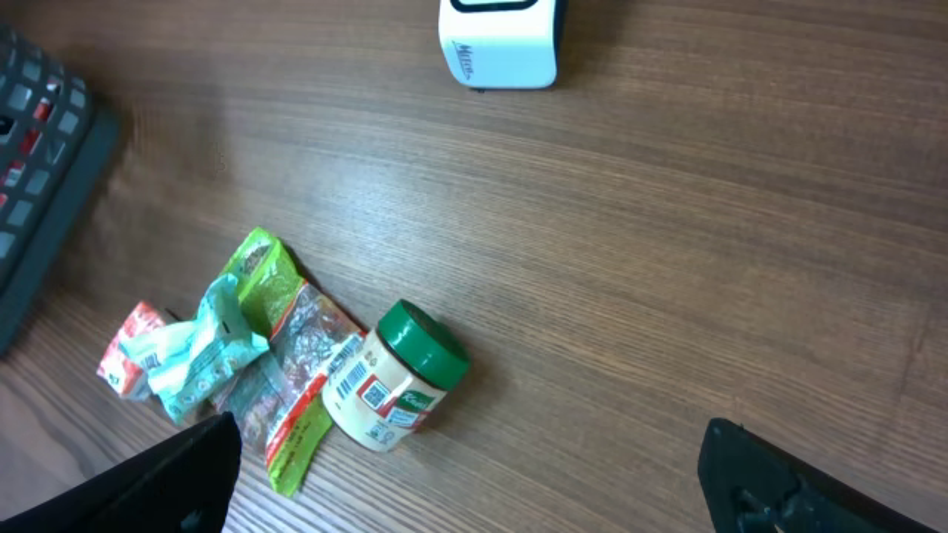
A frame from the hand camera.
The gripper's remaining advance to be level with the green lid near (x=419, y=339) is 17.9 cm.
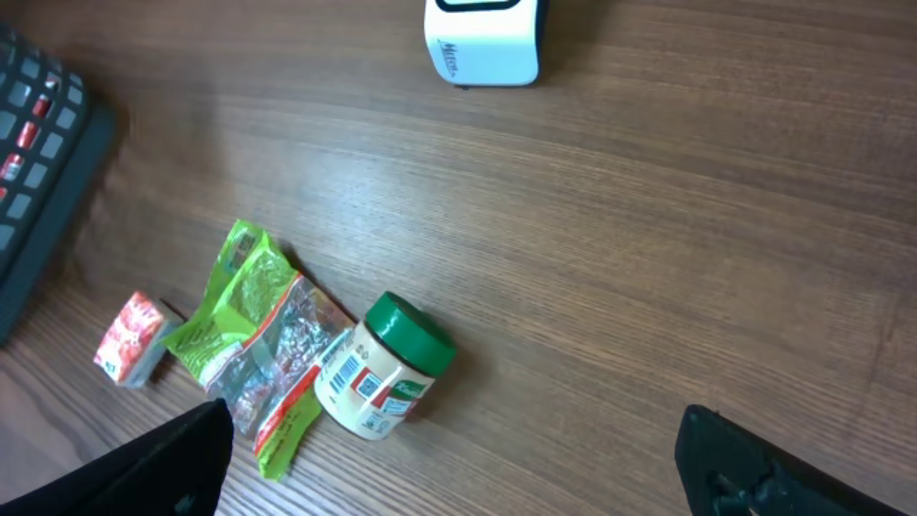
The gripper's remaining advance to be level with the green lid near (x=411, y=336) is 17.7 cm.
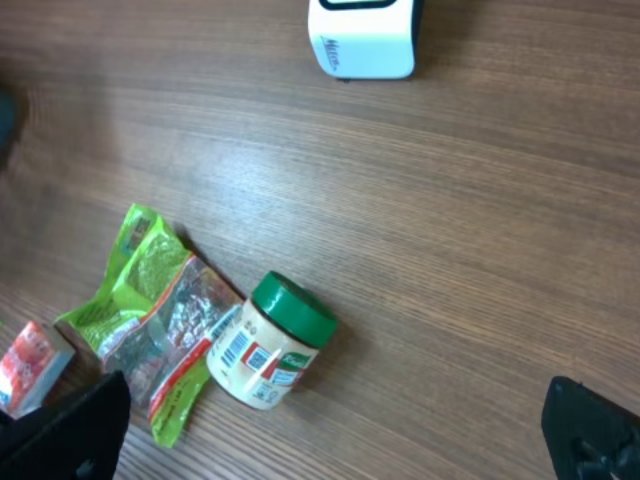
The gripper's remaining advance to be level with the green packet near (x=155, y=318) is 24.4 cm.
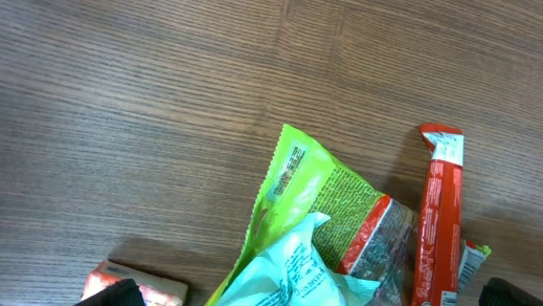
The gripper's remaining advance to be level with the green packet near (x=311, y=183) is 11.8 cm.
